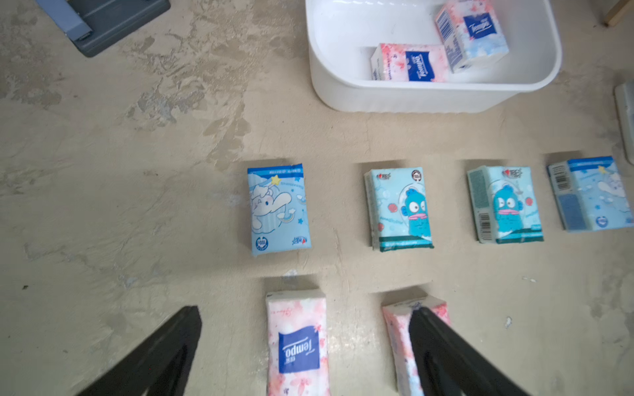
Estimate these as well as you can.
- Tell me the coordinates of the tissue pack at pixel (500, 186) in the camera's frame of reference, where the axes are x right, y down, z forward, in cm.
= (19.0, -0.5, 21.7)
- Give the position of the pale blue packet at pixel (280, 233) in the camera frame (x right, y down, z forward), in cm.
= (-2.2, 3.3, 18.8)
